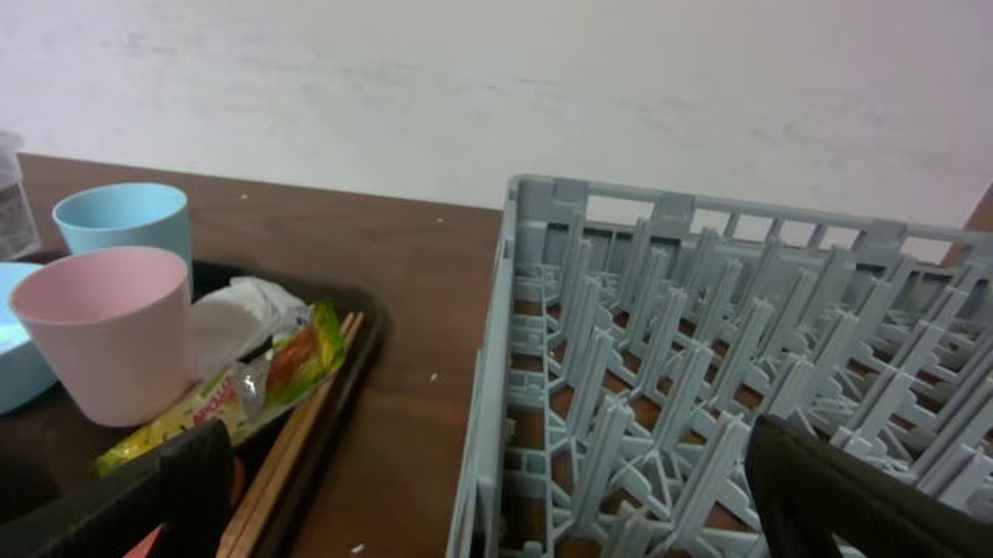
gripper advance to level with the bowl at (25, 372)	156mm
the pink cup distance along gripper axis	183mm
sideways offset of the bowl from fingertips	left 260mm
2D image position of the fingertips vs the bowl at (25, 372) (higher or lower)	lower
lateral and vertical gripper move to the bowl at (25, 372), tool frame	left 260mm, then down 93mm
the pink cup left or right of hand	left
